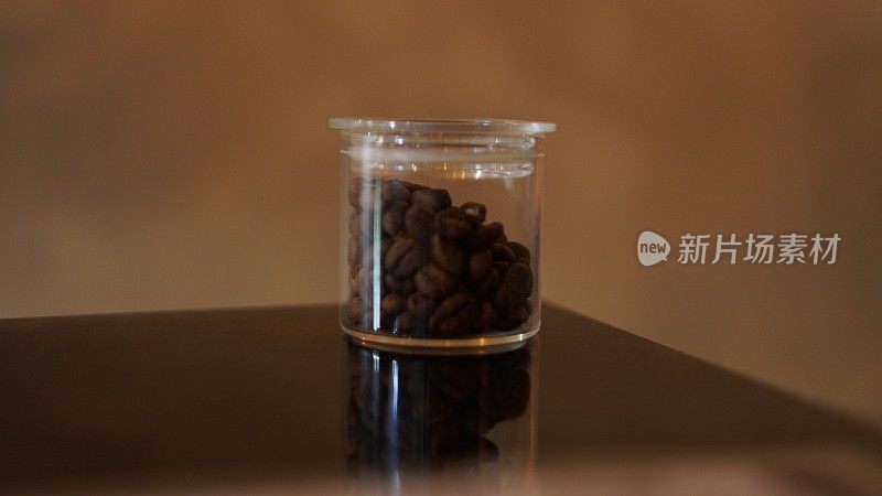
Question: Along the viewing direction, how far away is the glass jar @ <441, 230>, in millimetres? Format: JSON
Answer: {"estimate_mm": 350}

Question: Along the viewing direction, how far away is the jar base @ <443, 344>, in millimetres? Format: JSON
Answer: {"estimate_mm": 356}

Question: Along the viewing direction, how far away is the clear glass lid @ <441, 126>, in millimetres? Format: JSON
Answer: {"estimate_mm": 357}

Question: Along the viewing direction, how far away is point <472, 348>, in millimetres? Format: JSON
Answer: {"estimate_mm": 359}

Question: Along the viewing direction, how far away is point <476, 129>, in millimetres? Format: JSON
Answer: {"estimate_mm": 358}

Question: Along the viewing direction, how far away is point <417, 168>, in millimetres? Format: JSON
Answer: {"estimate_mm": 363}

